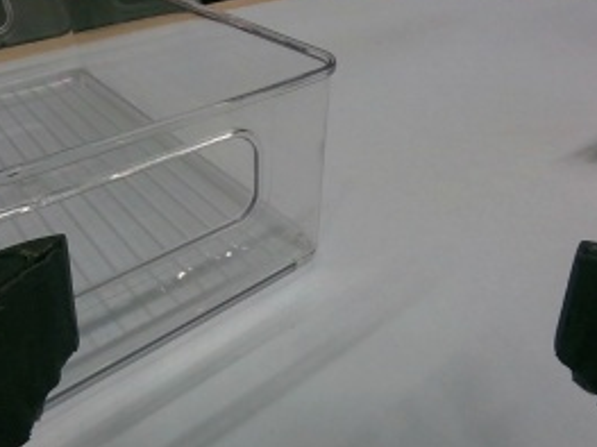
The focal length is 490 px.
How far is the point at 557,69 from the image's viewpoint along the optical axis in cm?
36.2

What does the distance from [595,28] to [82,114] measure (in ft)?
1.380

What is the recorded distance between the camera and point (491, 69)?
14.09 inches

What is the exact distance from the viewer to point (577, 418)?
14.8 centimetres

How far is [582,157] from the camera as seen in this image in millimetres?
266

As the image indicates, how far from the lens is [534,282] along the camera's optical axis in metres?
0.192

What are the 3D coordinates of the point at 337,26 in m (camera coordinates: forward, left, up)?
(0.428, -0.032, 0.169)

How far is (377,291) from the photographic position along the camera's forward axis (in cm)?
18.5

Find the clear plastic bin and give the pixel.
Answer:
[62, 182]

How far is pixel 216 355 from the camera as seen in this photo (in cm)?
15.9

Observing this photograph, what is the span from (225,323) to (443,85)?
0.241 metres

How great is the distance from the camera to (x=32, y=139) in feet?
0.879

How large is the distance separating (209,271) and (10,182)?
0.083 meters

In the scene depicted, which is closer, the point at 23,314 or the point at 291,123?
the point at 23,314

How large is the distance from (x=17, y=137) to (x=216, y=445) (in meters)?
0.222

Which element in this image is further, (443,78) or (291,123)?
(443,78)

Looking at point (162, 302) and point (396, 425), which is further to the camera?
point (162, 302)

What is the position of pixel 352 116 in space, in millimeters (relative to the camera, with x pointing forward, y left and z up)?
(295, -32, 63)
